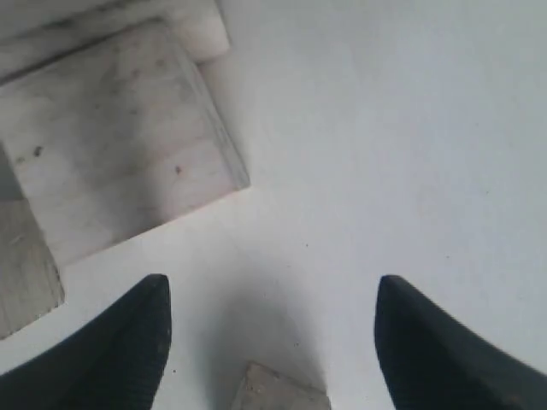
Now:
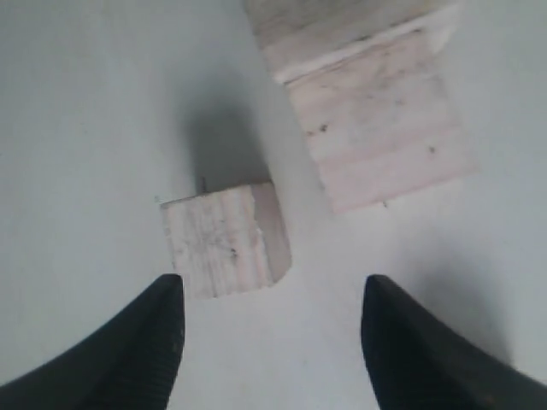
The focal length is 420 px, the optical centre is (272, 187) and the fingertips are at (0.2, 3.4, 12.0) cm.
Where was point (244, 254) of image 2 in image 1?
out of view
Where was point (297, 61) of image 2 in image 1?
out of view
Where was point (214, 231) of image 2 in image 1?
out of view
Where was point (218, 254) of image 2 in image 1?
out of view
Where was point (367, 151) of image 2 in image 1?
[97, 179]
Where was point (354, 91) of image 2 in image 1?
[75, 100]
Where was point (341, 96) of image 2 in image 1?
[59, 106]
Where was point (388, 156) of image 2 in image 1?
[125, 183]
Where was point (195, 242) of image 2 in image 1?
out of view
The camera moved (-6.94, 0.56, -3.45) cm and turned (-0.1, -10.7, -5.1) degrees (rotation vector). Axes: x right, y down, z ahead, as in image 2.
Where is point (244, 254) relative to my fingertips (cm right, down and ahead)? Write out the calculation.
Match in image 1: out of view, so can't triangulate
Depth ≈ 19.9 cm
Right of the camera = (x - centre x) * depth / focal length = (244 - 272) * 19.9 / 420 = -1.3 cm
Down from the camera = (y - centre y) * depth / focal length = (254 - 187) * 19.9 / 420 = 3.2 cm
Offset = (right, down, depth) - fingertips = (-1.3, 3.2, 19.9) - (0.2, 3.4, 12.0) = (-1.5, -0.2, 7.9) cm
Would closing now pinch that exact spot? no
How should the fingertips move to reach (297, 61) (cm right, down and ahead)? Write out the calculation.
Match in image 1: out of view, so can't triangulate
Depth ≈ 16.0 cm
Right of the camera = (x - centre x) * depth / focal length = (297 - 272) * 16.0 / 420 = 1.0 cm
Down from the camera = (y - centre y) * depth / focal length = (61 - 187) * 16.0 / 420 = -4.8 cm
Offset = (right, down, depth) - fingertips = (1.0, -4.8, 16.0) - (0.2, 3.4, 12.0) = (0.8, -8.2, 4.0) cm
Would closing now pinch that exact spot? no
